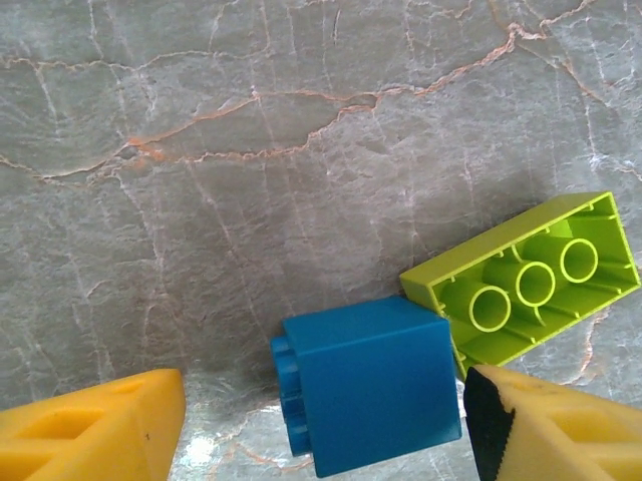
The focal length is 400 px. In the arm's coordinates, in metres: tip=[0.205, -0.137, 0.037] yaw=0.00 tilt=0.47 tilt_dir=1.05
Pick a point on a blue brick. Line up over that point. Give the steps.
Blue brick: at (365, 395)
Where the gripper would land: (321, 387)
Gap right in the image ≈ 0.010 m
Gap up in the image ≈ -0.002 m
Image right, in the arm's axes = (cos(yaw), sin(yaw)) = (cos(0.00), sin(0.00)) = (1.000, 0.000)
Image up, in the arm's axes = (-sin(yaw), cos(yaw)) = (0.000, 1.000)
Move = gap right × image right + gap up × image up = 0.010 × (1.000, 0.000) + (-0.002) × (0.000, 1.000) = (0.010, -0.002) m
Target = tip + move = (0.205, -0.137) + (0.010, -0.002) = (0.215, -0.139) m
Distance to move = √(0.010² + (-0.002)²) = 0.010 m
Lined up already (within 0.02 m)? 0.010 < 0.02, so yes
